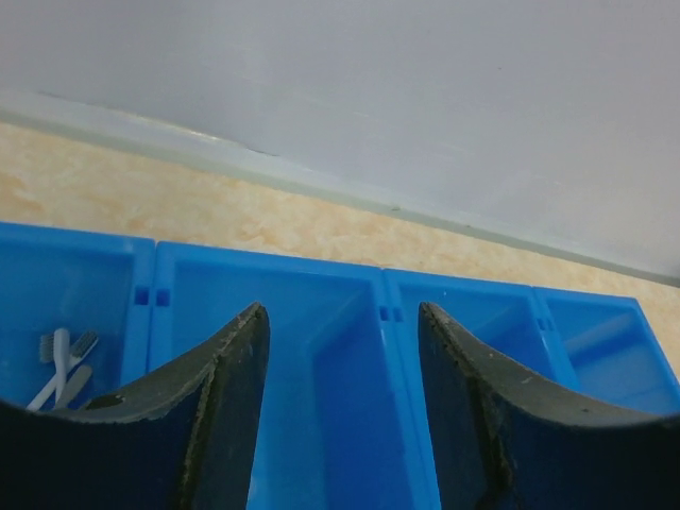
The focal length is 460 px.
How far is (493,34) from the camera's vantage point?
0.397 metres

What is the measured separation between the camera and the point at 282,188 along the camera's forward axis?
0.499m

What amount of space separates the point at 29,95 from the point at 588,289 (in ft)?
2.273

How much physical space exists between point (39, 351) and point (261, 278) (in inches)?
6.16

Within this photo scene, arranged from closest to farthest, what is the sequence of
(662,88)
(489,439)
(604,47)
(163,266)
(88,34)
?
(489,439) → (163,266) → (88,34) → (604,47) → (662,88)

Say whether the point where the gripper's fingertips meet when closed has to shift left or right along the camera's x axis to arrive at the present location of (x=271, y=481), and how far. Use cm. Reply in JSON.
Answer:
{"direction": "left", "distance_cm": 5.0}

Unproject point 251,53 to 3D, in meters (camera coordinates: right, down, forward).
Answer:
(-0.077, -0.174, 0.396)

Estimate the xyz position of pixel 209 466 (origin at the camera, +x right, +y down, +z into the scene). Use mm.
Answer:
(-24, 39, 84)

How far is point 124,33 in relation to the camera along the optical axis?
1.222ft

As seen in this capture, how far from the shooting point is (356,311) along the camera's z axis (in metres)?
0.330

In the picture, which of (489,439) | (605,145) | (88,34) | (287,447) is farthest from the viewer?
(605,145)

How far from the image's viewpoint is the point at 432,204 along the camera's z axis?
1.917 ft

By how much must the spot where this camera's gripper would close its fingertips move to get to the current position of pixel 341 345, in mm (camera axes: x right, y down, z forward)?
(0, 49, 194)

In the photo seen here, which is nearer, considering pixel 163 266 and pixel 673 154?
pixel 163 266

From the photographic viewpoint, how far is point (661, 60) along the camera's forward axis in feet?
1.410

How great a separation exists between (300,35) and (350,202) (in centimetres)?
20.0

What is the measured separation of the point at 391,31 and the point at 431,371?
1.132 ft

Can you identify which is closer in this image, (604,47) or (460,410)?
(460,410)

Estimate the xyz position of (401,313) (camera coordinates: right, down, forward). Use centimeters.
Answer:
(4.2, 4.0, 31.5)

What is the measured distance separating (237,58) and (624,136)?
1.399ft

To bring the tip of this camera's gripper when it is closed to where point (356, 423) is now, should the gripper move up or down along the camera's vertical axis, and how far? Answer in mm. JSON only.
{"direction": "down", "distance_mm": 96}

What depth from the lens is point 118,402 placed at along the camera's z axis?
0.074 meters

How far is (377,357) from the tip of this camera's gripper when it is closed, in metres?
0.158

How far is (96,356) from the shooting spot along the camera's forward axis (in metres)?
0.314

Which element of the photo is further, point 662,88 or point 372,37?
point 662,88

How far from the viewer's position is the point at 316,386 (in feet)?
1.227

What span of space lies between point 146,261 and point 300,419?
18.0 centimetres
